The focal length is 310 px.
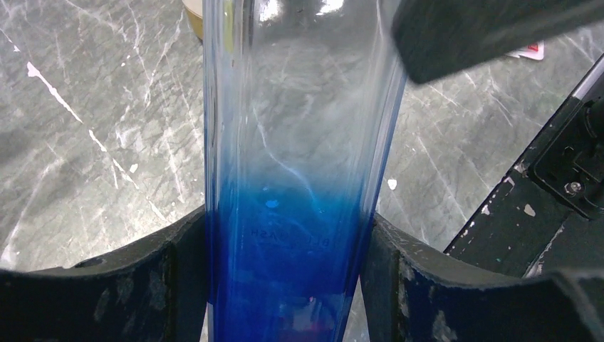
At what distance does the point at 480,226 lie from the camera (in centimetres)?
27.7

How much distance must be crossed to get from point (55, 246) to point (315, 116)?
0.29 metres

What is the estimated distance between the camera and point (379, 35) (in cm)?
8.2

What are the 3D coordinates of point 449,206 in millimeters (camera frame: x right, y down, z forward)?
(137, 31, 283)

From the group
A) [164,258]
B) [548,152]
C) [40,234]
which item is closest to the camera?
[164,258]

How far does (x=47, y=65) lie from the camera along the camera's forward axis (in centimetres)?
32.1

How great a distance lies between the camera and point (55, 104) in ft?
1.00

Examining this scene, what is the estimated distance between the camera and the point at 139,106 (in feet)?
1.01

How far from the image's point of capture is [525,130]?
313 mm

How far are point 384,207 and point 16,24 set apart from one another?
440 millimetres

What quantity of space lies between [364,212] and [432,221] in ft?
0.65

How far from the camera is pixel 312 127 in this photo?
0.298 ft

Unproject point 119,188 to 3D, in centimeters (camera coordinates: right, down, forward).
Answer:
(-16.6, 1.4, 27.9)

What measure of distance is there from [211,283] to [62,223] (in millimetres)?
311

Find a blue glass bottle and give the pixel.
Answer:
(299, 142)

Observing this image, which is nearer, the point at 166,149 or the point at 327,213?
the point at 327,213

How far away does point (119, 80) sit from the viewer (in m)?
0.32

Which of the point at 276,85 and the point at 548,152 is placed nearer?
the point at 276,85
